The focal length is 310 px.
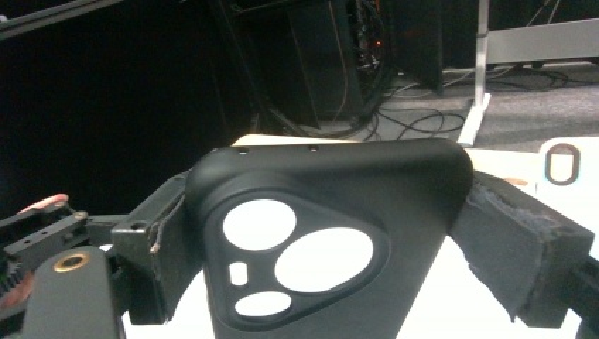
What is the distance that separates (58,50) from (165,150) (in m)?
0.492

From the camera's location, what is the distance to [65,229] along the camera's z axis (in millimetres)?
220

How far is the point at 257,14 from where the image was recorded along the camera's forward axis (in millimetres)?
1340

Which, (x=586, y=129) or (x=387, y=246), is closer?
(x=387, y=246)

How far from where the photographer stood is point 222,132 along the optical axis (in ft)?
5.155

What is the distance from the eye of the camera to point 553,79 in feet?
5.372

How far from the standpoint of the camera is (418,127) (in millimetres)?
1657

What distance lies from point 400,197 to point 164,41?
1391mm

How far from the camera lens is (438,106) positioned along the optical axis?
5.765 ft

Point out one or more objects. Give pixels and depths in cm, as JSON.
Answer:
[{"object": "black phone case", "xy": [318, 239], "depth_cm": 8.2}]

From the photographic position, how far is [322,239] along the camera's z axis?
0.082 metres

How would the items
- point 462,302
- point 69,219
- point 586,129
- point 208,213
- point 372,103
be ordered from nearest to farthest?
point 208,213 < point 69,219 < point 462,302 < point 586,129 < point 372,103

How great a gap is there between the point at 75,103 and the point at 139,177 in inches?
13.15

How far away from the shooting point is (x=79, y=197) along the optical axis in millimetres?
1009

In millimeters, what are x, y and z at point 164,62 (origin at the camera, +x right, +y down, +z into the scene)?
(-548, -431, 1247)

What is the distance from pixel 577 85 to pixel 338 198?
81.20 inches

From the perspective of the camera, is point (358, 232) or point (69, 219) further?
point (69, 219)

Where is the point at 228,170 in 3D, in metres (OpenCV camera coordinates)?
(-0.017, 0.000, 0.074)
